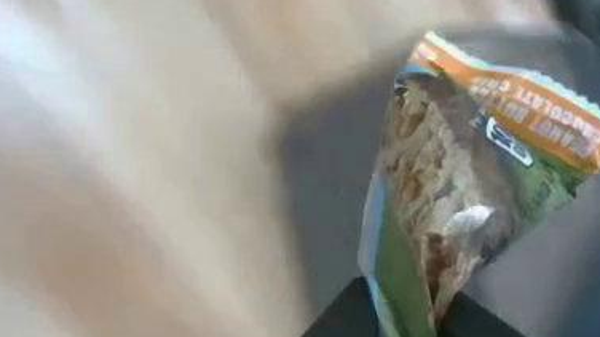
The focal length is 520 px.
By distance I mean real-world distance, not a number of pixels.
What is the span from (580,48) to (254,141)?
0.285m

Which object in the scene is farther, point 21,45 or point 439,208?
point 21,45

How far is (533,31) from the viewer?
35.5cm

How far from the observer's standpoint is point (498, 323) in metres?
0.078

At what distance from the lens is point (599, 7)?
37.7 cm

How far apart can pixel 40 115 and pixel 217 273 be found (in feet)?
0.268

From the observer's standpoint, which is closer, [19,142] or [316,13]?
[19,142]

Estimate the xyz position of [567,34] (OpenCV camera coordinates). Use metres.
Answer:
(0.197, -0.098, 0.373)

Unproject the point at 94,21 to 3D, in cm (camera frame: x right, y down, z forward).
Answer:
(-6.8, -4.9, 18.5)

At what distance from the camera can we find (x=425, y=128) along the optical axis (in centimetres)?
9.2

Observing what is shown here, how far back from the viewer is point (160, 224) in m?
0.191

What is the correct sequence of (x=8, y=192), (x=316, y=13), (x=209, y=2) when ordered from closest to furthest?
(x=8, y=192)
(x=209, y=2)
(x=316, y=13)

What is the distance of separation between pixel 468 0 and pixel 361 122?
12.3cm

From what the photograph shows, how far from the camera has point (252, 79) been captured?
0.722 feet

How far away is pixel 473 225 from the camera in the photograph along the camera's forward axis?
8.2cm

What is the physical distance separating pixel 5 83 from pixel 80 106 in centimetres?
2.2

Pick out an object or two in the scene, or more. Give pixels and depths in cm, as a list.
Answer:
- orange-tipped bar [473,192]: 8.4 cm

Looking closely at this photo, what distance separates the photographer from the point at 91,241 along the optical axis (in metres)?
0.177
